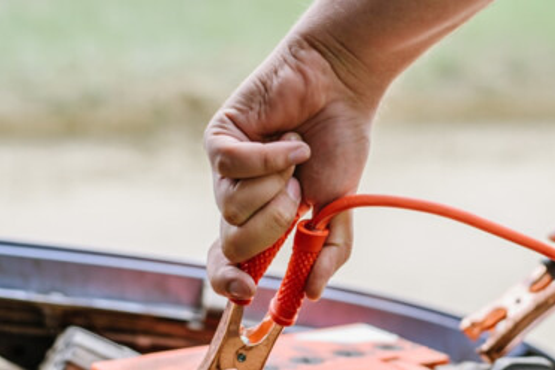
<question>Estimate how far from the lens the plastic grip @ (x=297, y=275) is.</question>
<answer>0.636 metres</answer>
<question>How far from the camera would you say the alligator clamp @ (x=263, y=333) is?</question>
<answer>0.653 metres</answer>
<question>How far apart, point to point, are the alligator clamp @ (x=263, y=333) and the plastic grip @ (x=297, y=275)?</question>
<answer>0.039 metres</answer>
